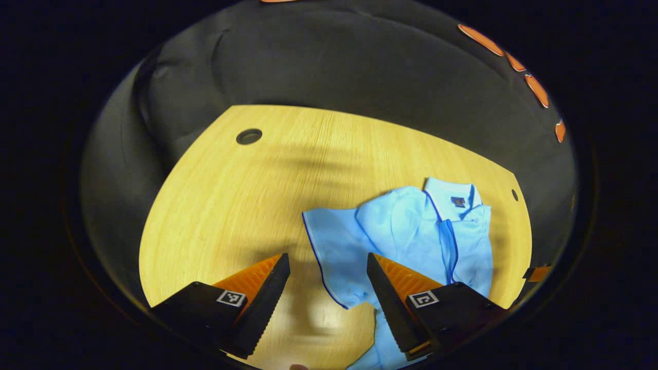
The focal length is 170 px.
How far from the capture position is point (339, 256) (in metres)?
0.19

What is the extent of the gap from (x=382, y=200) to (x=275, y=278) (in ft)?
0.60

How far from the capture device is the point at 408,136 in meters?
0.34

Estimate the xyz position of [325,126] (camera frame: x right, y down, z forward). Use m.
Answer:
(-0.009, -0.151, 0.326)

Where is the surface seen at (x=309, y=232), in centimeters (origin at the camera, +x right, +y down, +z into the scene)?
(-2.7, 6.6, 20.8)

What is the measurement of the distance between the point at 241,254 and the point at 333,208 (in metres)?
0.15

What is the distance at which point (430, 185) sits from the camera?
0.855 feet

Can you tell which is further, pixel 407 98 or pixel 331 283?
pixel 407 98

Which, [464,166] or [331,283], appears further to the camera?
[464,166]

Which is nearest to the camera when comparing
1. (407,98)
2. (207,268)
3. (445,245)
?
(207,268)

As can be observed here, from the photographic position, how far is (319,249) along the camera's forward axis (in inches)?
7.67

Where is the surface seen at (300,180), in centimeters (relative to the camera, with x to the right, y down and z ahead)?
(-4.5, -1.5, 25.4)

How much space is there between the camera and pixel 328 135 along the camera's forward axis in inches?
12.30

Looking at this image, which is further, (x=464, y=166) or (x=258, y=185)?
(x=464, y=166)

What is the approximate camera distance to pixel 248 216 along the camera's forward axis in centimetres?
21.3

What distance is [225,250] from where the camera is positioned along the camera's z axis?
0.597 feet

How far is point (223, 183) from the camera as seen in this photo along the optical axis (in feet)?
0.78

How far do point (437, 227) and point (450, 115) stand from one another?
0.29m

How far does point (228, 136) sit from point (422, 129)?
45.8 centimetres

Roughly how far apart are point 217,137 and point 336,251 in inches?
13.97

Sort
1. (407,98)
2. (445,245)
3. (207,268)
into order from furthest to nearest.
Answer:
(407,98)
(445,245)
(207,268)

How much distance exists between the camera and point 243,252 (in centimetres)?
18.5
